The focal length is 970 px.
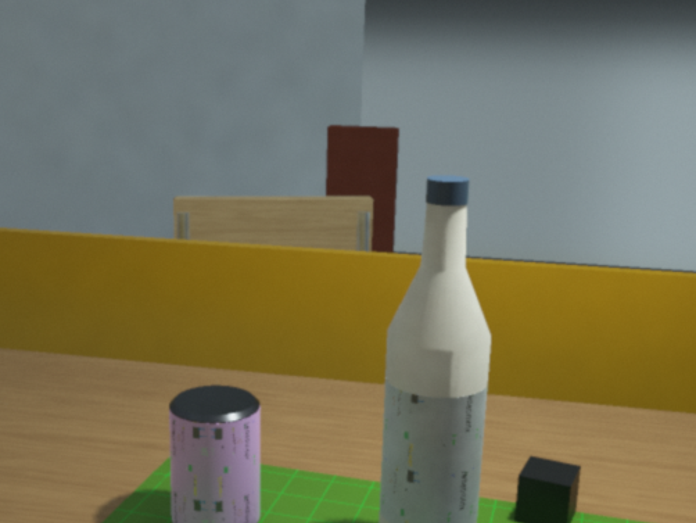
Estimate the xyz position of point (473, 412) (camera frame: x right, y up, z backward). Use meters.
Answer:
(0.091, -0.110, -0.703)

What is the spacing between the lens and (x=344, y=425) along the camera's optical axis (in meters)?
1.013

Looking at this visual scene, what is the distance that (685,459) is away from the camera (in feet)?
3.150

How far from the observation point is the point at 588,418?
3.462 feet

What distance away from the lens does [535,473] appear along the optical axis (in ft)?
2.675

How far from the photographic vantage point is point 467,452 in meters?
0.708

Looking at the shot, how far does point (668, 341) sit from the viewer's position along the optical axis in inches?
47.53

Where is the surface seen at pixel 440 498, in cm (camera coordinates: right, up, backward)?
(6.8, -17.5, -70.9)

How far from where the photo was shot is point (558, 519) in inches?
31.69

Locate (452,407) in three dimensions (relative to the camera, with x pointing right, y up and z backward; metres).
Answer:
(0.075, -0.105, -0.692)

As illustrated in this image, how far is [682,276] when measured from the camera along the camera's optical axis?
3.893 feet

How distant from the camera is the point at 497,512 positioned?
0.836 meters
